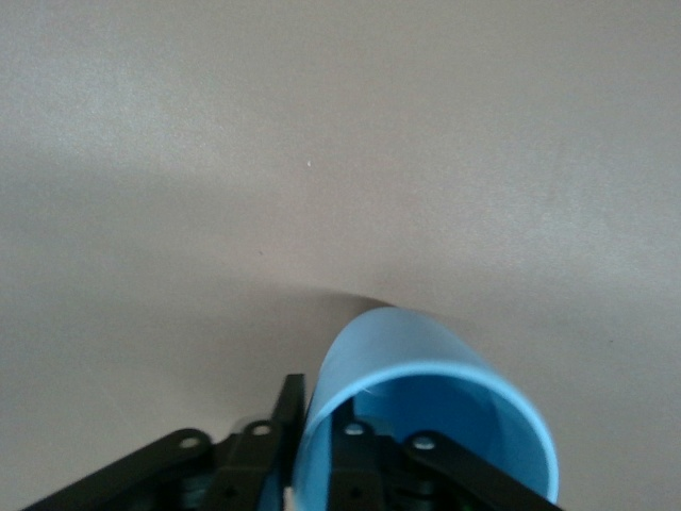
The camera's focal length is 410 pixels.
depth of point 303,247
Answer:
20.4 centimeters
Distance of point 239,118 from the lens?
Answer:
19.6 centimeters
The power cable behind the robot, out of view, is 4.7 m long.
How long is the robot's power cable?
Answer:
4.7 m
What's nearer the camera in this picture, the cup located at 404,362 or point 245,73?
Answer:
the cup located at 404,362
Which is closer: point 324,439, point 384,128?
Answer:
point 324,439
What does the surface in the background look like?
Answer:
A plain, smooth greyish surface
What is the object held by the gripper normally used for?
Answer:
Holding drinks
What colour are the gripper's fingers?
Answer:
The gripper's fingers are black.
